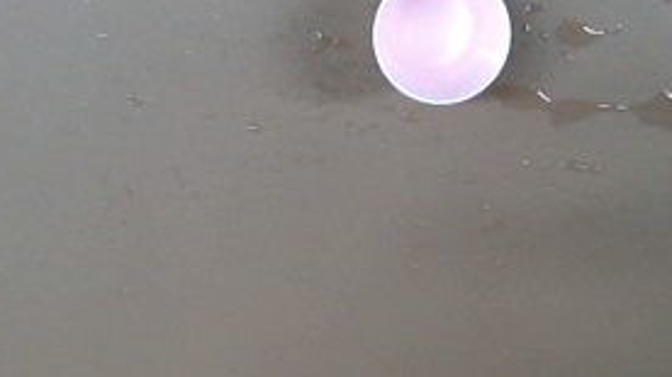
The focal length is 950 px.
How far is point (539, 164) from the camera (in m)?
0.626
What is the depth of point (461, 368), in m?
0.664
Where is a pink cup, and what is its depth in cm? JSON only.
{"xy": [444, 20], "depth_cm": 55.9}
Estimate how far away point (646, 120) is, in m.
0.617
